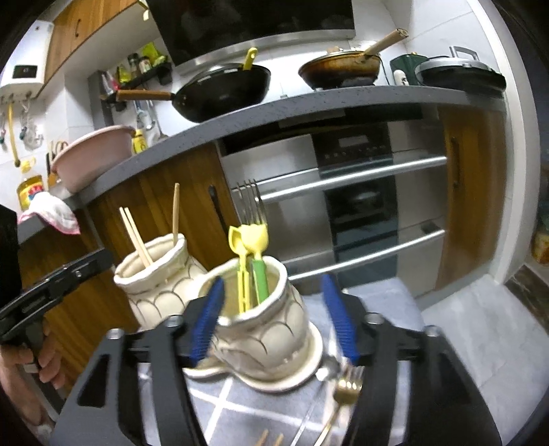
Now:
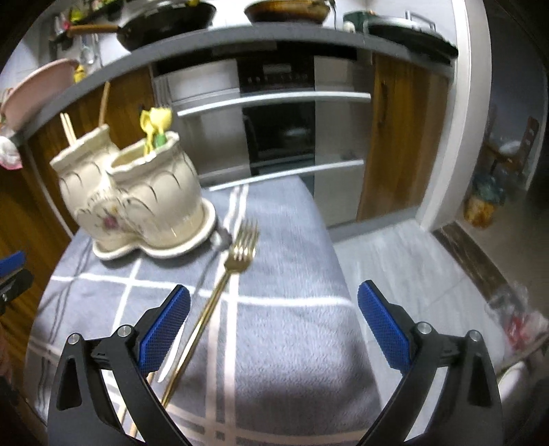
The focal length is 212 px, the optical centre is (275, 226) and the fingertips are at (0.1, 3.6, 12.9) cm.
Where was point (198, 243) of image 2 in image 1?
[306, 378]
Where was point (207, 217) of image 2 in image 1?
[313, 348]
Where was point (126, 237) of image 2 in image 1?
[214, 361]
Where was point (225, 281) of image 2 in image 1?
[336, 415]
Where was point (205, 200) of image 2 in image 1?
[311, 330]
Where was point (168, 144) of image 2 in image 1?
[278, 288]
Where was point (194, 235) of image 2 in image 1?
[301, 369]
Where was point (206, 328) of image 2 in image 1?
out of view
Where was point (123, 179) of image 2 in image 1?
[224, 332]
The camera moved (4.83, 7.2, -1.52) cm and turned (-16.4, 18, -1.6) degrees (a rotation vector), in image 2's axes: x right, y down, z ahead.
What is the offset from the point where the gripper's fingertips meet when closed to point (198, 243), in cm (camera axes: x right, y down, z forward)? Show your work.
Match in image 1: (306, 378)
Lens distortion: too large to triangulate
Depth ≈ 20.4 cm
Right of the camera ≈ -7.8 cm
Down from the camera ≈ 1.6 cm
From the fingertips = (right, down, depth) − fingertips = (-7.8, 1.6, 20.4) − (0.1, 3.6, 12.9) = (-7.9, -2.0, 7.5) cm
Between the fingers? no
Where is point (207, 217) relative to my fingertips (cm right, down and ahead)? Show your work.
Match in image 1: (313, 348)
Lens distortion: too large to triangulate
Depth ≈ 23.0 cm
Right of the camera ≈ -7.7 cm
Down from the camera ≈ -1.0 cm
From the fingertips = (right, down, depth) − fingertips = (-7.7, -1.0, 23.0) − (0.1, 3.6, 12.9) = (-7.8, -4.6, 10.1) cm
Between the fingers? no
